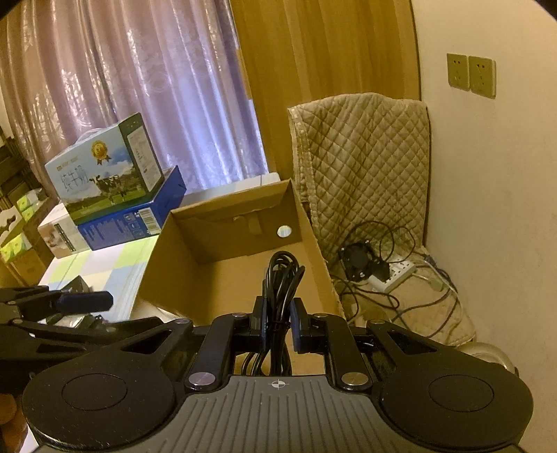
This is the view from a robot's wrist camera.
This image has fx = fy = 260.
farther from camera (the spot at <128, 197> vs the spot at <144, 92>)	The spot at <144, 92>.
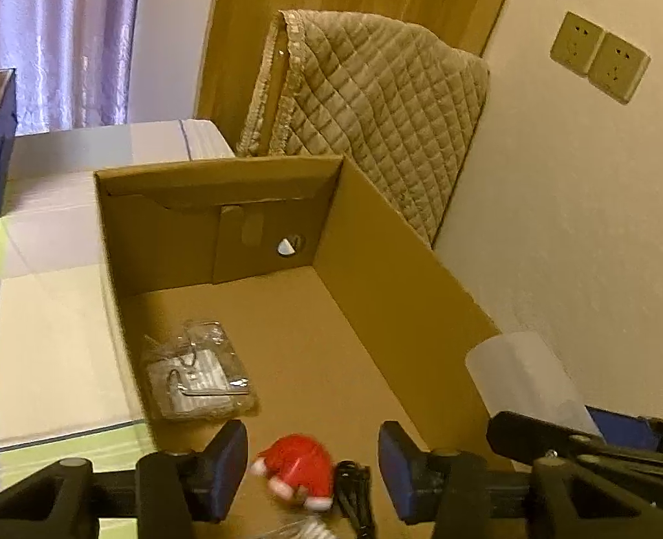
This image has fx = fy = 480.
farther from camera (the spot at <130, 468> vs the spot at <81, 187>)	The spot at <81, 187>.
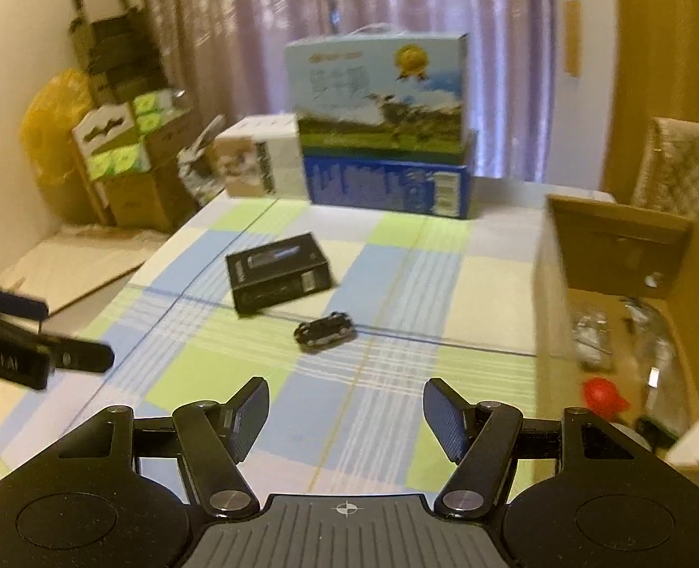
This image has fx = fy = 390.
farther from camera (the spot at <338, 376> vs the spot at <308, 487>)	The spot at <338, 376>.
